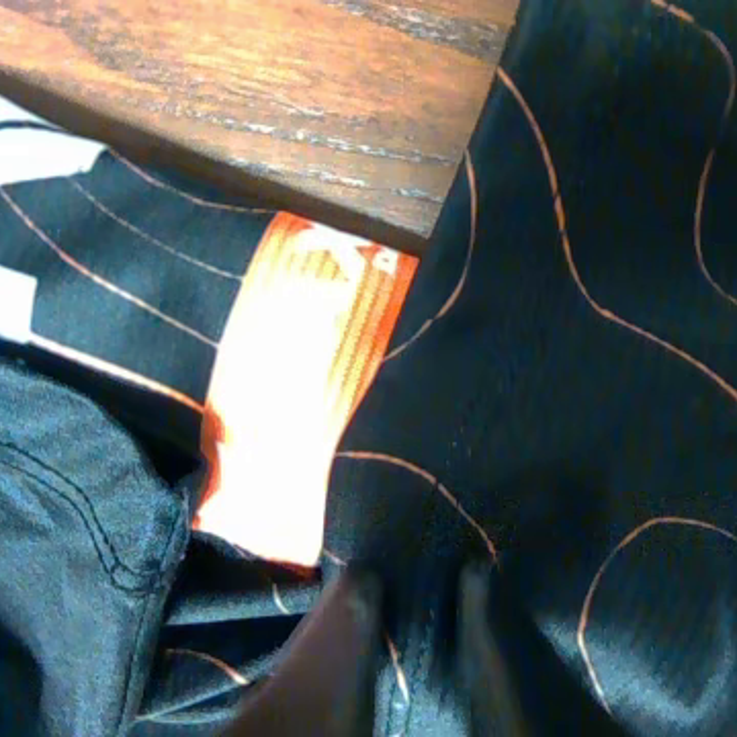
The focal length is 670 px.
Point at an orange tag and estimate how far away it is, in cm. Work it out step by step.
Position in the image: (320, 304)
Edge pixels: (237, 544), (341, 233)
Size in pixels = sqrt((341 - 237)^2 + (544 - 233)^2) = 328 px
Physical size: about 5.4 cm
Depth = focal length * physical size / size in pixels = 670 * 5.4 / 328 = 11.0 cm
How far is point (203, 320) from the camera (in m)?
0.10
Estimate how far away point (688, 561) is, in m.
0.09
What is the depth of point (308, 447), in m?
0.10
